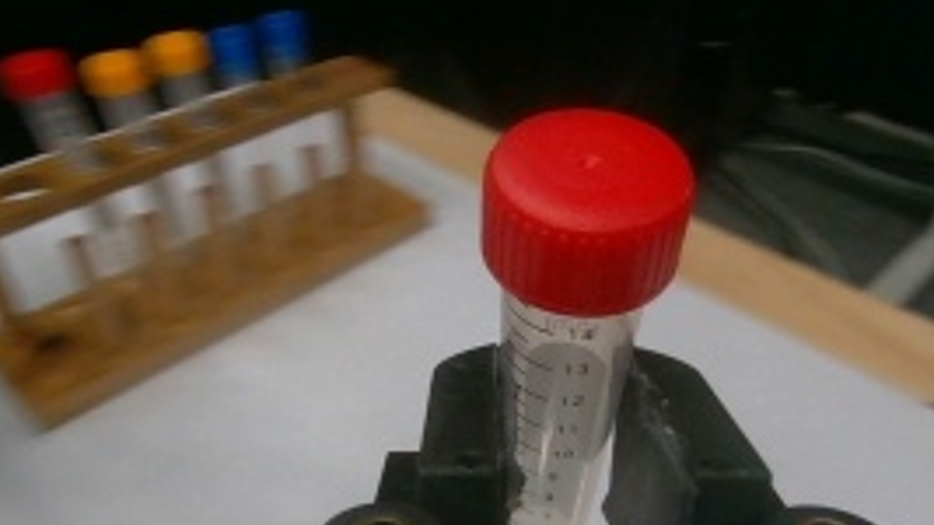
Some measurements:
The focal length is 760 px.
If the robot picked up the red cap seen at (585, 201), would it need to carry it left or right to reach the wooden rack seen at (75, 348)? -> left
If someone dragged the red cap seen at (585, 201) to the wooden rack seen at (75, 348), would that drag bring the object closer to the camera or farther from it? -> farther
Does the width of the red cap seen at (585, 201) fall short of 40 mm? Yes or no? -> yes
